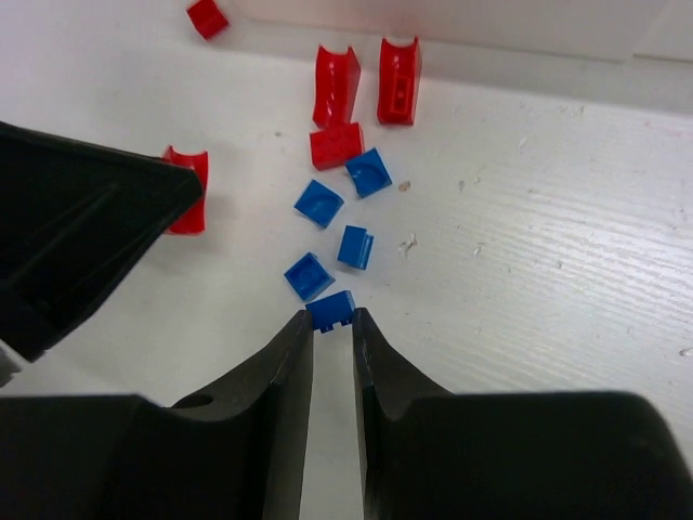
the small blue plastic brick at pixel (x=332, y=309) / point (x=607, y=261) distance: 10.9 centimeters.
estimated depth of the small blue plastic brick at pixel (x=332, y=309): 15.1 centimeters.
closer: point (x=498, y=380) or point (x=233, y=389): Point (x=233, y=389).
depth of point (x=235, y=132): 22.1 centimeters.
